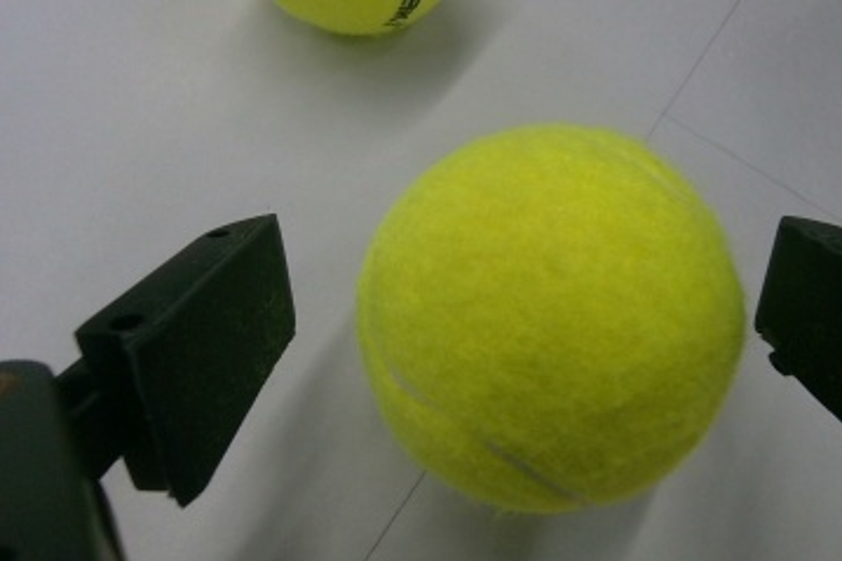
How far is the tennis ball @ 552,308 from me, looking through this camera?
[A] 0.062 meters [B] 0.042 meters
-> A
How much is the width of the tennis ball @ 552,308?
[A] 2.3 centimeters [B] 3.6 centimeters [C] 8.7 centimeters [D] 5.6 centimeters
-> D
